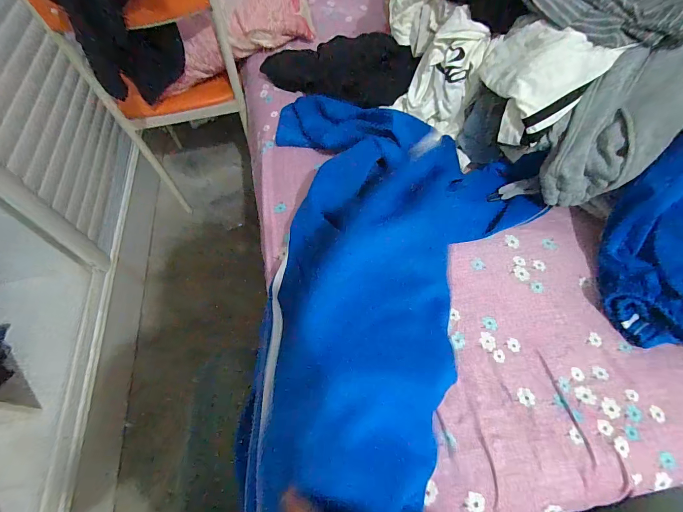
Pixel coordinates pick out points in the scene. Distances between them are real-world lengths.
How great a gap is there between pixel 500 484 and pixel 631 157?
0.47 meters

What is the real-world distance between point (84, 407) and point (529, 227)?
1021 millimetres

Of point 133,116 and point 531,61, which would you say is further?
point 133,116

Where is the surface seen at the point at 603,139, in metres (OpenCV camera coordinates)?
(0.387, -0.173, 0.505)

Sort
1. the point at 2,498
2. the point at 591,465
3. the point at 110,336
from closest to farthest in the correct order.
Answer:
the point at 591,465
the point at 2,498
the point at 110,336

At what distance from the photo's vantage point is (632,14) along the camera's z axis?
484mm

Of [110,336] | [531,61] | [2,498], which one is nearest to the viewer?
[531,61]

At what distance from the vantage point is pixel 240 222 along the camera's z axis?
1.26 meters

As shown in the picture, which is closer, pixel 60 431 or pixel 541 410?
pixel 541 410

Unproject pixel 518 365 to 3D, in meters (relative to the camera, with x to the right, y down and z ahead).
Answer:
(0.242, 0.149, 0.468)

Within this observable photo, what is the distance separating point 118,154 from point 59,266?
0.40 meters

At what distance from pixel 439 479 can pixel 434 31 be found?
744 millimetres

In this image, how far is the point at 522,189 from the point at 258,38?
684 millimetres

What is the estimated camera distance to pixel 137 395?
3.110 feet

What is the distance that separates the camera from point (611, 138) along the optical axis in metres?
0.50

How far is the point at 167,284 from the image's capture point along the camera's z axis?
1.09 meters

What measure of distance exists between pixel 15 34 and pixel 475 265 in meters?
1.06

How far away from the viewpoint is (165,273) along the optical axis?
1103 mm

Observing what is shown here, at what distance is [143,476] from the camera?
86.6 cm

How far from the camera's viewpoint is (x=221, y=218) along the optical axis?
123.9 centimetres

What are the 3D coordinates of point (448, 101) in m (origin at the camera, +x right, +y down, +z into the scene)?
(0.200, -0.288, 0.638)

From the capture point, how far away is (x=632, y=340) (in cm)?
48.0

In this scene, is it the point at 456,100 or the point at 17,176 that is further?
the point at 17,176
